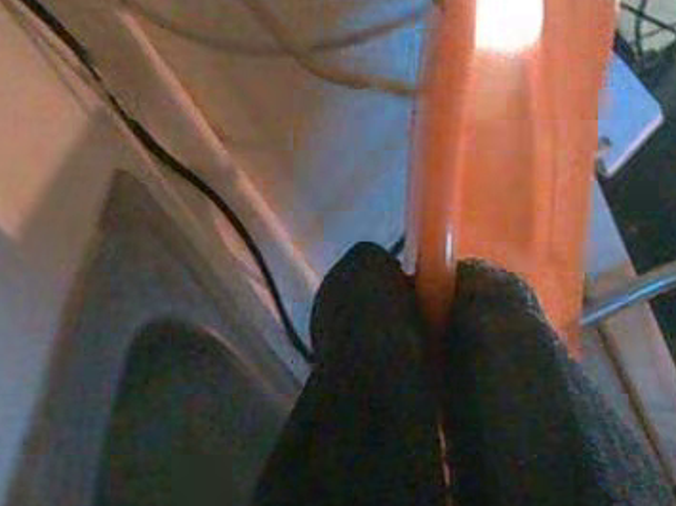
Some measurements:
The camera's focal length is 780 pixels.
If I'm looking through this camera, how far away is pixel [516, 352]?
In this image, the depth of pixel [516, 352] is roughly 7.5 cm.
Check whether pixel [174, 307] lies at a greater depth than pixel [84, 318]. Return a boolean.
true
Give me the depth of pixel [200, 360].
The depth of pixel [200, 360] is 44.1 cm.
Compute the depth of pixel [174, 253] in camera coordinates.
The picture puts pixel [174, 253] at a depth of 42.8 cm.
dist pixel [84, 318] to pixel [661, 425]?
distance from pixel [84, 318] to pixel [661, 425] is roughly 49.0 cm
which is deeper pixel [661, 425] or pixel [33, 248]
Comparing pixel [661, 425] with pixel [33, 248], the object at greater depth is pixel [661, 425].
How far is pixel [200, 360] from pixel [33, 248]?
The straight-line distance between pixel [200, 360] and pixel [33, 248] is 16.1 cm.
